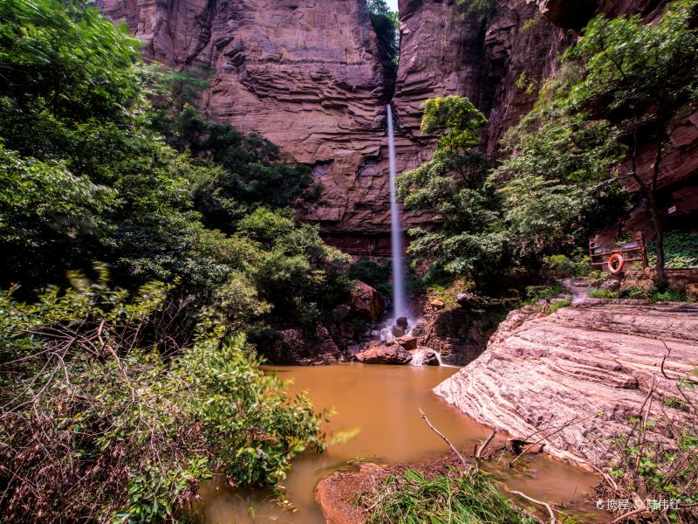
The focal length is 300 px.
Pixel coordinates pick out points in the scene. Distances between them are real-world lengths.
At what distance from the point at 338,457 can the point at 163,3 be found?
33.7 meters

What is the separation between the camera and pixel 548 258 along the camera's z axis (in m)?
10.8

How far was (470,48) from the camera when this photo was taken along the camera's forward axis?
22.1 meters

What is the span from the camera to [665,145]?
9.85 metres

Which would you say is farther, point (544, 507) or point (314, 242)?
point (314, 242)

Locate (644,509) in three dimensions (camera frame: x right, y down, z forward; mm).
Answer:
(2002, 1677, 2027)

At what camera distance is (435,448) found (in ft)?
13.9

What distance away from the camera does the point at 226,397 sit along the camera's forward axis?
122 inches

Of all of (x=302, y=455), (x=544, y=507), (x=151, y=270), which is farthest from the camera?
(x=151, y=270)

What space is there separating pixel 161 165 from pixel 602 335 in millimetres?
10898

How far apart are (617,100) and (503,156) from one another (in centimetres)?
1196

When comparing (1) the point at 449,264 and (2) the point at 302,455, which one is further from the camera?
(1) the point at 449,264

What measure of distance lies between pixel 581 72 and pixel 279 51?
2203cm

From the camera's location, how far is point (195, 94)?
2212cm

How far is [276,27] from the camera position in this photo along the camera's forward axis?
80.6ft

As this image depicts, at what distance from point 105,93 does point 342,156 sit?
18935mm

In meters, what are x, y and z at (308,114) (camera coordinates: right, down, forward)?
(-3.21, -11.61, 23.62)

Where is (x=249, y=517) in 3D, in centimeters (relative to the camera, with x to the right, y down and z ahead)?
(-90, 231, 270)

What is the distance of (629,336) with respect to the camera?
5082 mm

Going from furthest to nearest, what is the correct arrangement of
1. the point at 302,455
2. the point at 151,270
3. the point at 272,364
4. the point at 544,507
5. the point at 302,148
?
1. the point at 302,148
2. the point at 272,364
3. the point at 151,270
4. the point at 302,455
5. the point at 544,507

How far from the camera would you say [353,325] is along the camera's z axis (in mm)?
14961

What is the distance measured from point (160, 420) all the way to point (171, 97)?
78.8ft

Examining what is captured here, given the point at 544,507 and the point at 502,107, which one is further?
the point at 502,107
